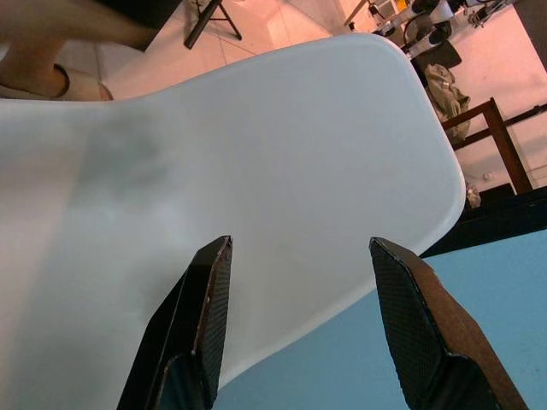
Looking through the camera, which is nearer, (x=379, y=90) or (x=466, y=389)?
(x=466, y=389)

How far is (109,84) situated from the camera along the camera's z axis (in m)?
0.978

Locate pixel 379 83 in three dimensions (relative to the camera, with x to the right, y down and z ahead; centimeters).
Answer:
(11.1, -12.5, 36.5)

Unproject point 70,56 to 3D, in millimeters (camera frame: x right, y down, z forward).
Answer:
(-555, -395, 941)

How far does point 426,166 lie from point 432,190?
0.086 ft

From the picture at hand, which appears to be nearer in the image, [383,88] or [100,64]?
[383,88]

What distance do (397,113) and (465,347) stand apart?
0.336m

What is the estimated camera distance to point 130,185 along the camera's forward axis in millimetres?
435

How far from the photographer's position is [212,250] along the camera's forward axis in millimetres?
99

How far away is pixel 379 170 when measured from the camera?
1.216ft

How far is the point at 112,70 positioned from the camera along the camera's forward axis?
0.973 metres

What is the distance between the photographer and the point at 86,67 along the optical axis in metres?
0.959

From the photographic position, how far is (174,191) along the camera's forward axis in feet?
1.444

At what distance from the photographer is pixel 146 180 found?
17.22 inches

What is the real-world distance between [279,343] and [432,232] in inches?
7.62

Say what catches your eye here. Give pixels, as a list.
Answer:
- white shell (255,171)

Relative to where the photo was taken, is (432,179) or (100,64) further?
(100,64)
